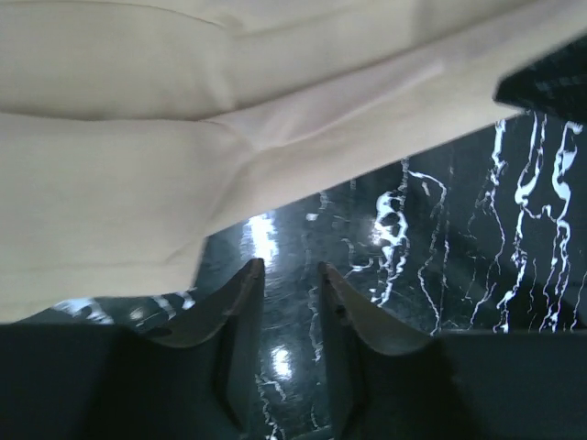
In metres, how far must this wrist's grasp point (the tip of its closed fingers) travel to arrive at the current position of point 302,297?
0.117

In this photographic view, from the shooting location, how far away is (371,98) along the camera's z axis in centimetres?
22.2

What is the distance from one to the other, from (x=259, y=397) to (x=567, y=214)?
0.315 m

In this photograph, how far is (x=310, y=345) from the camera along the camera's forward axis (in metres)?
0.277

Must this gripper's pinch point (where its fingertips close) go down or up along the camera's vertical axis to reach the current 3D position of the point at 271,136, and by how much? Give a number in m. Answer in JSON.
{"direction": "up", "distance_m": 0.070}

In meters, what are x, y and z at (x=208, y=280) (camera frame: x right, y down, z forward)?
(-0.056, 0.038, 0.234)

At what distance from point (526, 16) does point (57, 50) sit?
0.288 metres

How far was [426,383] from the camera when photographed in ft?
0.125

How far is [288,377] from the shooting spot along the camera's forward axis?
0.919 ft

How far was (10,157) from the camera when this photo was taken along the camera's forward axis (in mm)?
162

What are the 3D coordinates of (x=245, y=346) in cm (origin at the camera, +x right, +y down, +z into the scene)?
(-1.4, 3.5, 10.0)

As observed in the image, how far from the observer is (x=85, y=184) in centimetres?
17.4

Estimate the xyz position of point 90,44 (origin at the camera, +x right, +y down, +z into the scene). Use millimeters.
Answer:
(-98, -86, 169)

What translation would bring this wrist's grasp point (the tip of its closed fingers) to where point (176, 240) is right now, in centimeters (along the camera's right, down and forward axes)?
(-6.7, -0.9, 6.0)

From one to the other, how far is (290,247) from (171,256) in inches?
3.04

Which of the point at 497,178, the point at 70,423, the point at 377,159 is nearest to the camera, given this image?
the point at 70,423

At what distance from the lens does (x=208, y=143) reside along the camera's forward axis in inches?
7.62

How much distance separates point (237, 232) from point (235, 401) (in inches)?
5.91

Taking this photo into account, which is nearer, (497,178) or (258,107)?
(258,107)

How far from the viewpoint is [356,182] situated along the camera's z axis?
0.244 meters

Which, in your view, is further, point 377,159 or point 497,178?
point 497,178

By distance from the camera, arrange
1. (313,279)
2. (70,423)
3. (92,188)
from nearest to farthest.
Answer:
(70,423) → (92,188) → (313,279)

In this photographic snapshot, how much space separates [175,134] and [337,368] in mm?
141

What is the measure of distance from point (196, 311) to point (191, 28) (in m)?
0.151

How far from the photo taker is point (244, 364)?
0.325 ft

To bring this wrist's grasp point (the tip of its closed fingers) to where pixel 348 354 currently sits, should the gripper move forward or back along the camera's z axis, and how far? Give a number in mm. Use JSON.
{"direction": "back", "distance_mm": 81}
